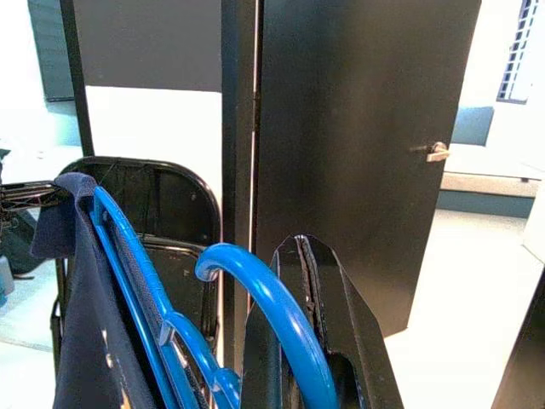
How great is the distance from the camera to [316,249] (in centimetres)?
9.4

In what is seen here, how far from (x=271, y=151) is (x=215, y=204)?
0.190 m

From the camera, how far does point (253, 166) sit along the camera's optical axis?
2.834 feet

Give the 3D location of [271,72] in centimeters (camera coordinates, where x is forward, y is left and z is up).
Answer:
(80.3, 0.4, 29.7)

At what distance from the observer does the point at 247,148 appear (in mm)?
816

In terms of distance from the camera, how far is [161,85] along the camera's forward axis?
31.97 inches

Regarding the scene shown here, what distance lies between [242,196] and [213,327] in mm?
312

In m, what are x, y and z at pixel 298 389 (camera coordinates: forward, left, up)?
(0.063, -0.005, -0.035)

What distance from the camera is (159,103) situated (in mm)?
810

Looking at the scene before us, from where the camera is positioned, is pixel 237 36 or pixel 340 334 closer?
pixel 340 334

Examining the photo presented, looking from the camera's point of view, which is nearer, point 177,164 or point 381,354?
point 381,354

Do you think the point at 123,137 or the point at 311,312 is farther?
the point at 123,137

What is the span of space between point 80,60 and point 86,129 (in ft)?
0.539

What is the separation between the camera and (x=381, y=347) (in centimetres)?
7.0

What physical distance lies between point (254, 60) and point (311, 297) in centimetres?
78.9

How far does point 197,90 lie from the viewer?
79.8 cm

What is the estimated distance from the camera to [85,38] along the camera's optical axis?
0.823m

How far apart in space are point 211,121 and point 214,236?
0.873ft

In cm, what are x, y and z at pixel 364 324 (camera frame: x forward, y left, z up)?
(7.3, -1.9, -2.6)

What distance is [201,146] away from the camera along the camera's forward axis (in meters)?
0.809
